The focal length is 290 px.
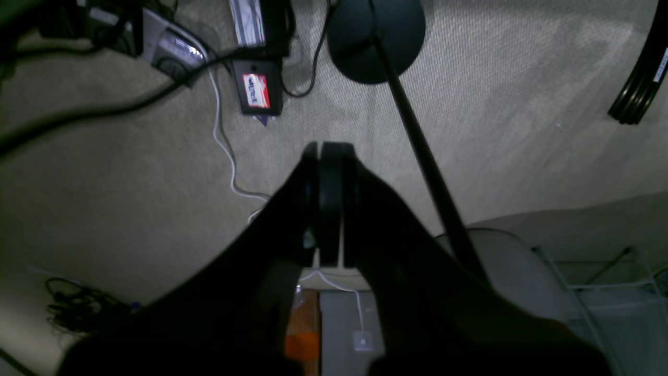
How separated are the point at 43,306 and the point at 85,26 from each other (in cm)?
156.7

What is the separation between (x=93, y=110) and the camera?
0.690m

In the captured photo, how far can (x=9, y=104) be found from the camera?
66.3cm

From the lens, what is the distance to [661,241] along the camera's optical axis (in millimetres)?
1170

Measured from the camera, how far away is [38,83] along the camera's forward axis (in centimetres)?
63.2

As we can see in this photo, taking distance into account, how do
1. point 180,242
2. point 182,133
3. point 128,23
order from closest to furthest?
point 128,23, point 182,133, point 180,242

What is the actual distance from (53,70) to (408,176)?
0.895m

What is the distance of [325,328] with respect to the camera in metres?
1.292

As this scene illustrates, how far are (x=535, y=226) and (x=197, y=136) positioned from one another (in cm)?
118.5

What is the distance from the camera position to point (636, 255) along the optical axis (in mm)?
1233

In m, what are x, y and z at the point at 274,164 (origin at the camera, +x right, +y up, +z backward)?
(-0.170, 0.068, -0.806)

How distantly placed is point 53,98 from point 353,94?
27.78 inches

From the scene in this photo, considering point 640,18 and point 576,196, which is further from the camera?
point 576,196

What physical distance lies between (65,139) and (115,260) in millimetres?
586

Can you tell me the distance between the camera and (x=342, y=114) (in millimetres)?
704

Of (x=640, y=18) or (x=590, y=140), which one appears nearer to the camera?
(x=640, y=18)

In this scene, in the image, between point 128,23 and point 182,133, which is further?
point 182,133

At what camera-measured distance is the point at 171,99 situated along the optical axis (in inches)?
26.64

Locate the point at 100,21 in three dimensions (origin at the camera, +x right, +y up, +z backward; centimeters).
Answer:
(-41.7, 29.7, -50.2)

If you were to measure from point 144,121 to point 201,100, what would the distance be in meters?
0.170

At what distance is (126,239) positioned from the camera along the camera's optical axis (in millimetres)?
1042

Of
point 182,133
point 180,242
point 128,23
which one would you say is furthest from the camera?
point 180,242

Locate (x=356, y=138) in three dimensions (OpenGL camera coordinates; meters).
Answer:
(0.056, 0.132, -0.752)
